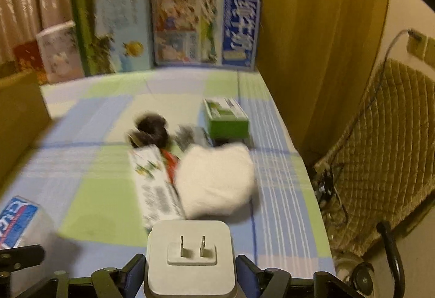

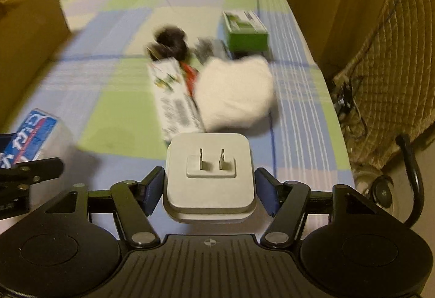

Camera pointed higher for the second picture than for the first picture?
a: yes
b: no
b
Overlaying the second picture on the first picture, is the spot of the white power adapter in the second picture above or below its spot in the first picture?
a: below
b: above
b
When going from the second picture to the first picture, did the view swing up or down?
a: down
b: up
b
